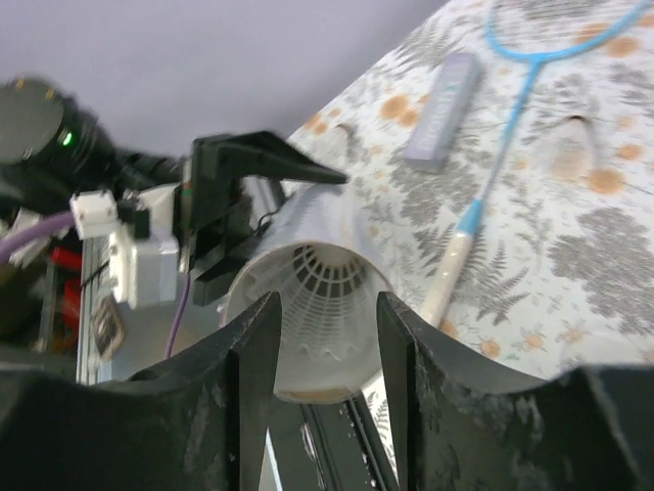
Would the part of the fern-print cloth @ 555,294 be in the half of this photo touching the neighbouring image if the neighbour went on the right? Yes.
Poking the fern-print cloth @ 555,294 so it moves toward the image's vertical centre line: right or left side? Right.
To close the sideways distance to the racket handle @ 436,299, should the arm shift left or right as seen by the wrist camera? Right.
